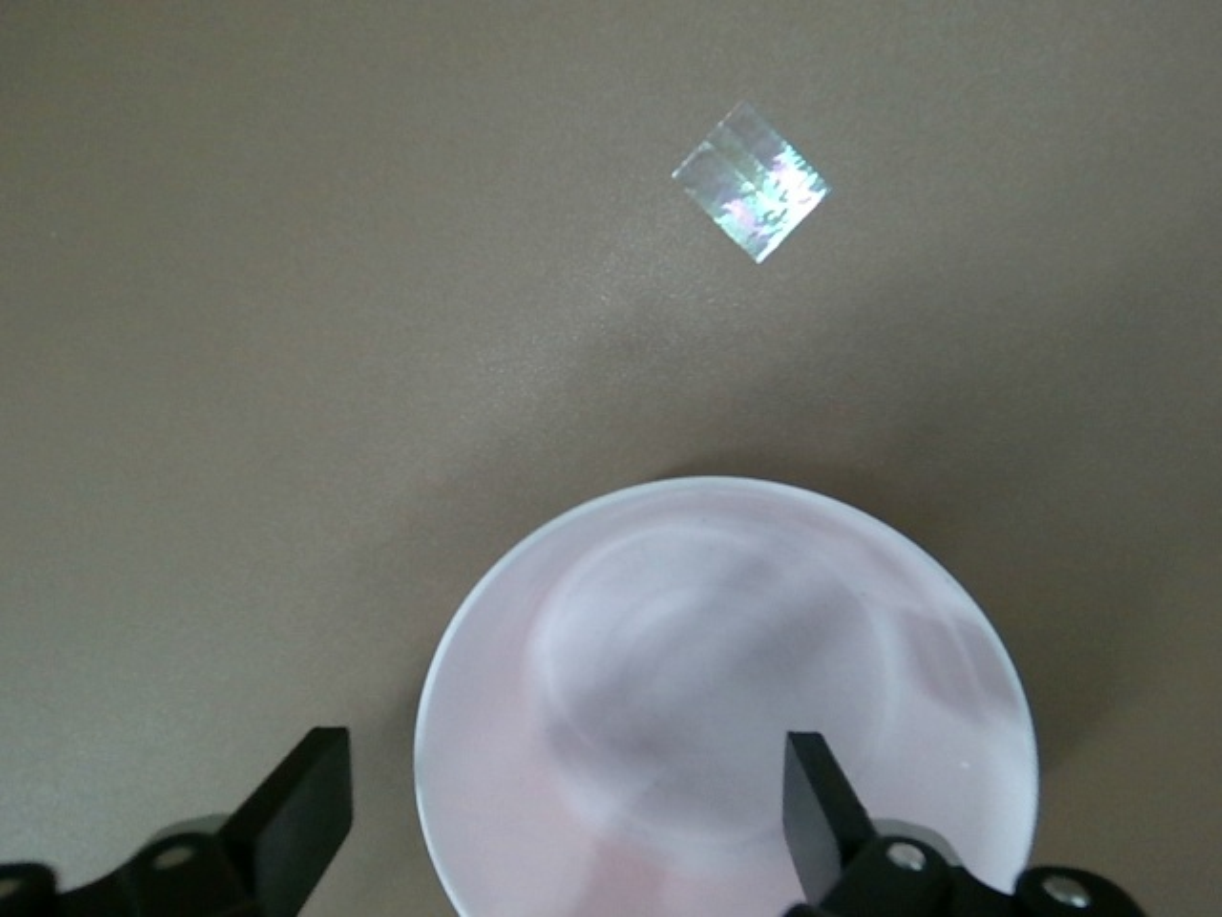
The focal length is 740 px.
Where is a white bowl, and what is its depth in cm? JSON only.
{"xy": [625, 673], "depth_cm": 18.4}
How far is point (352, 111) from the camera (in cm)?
17.9
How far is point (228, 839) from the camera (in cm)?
11.2
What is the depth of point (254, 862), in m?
0.113
